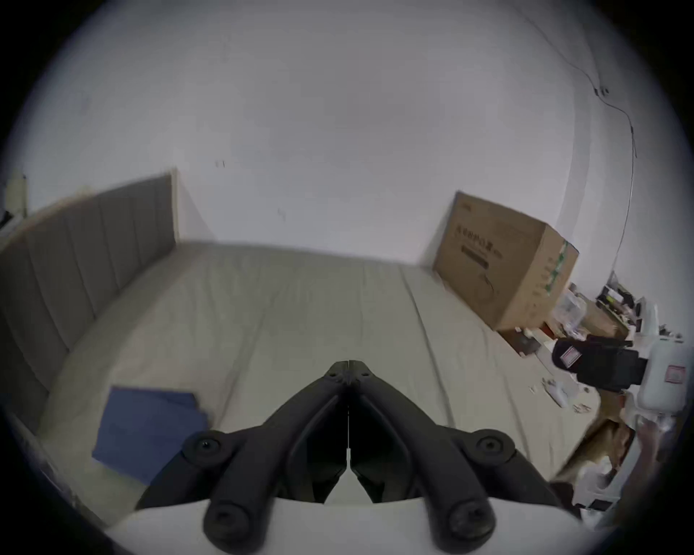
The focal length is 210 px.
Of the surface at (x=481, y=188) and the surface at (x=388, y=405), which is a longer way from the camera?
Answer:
surface at (x=481, y=188)
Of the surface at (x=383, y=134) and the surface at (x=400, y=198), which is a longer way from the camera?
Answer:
surface at (x=400, y=198)
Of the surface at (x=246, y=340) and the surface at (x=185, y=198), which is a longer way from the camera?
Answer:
surface at (x=185, y=198)
